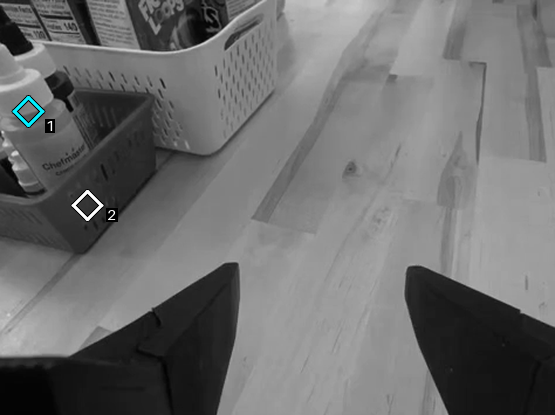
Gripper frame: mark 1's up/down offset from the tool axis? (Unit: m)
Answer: up by 0.04
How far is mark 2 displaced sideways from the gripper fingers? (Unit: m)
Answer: left by 0.13
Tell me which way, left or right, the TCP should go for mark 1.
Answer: left
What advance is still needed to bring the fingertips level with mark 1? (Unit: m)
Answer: 0.11
